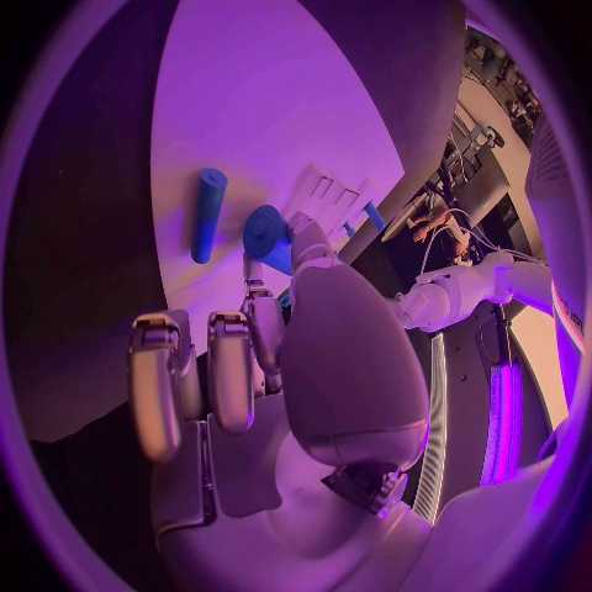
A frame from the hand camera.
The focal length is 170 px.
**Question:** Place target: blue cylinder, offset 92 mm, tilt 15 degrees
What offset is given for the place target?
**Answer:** 92 mm

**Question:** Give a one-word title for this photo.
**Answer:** Robotics

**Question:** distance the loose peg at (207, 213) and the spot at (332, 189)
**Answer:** 0.108 meters.

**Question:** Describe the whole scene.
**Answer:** A robot hand with metallic fingers reaches over a pale table holding blue cylindrical objects and a white slotted piece. Purple light tints the view, and a white robot arm and some cables are visible to the right. The picture is framed by a dark, round fisheye border.

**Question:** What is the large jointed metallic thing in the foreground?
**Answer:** A robot hand

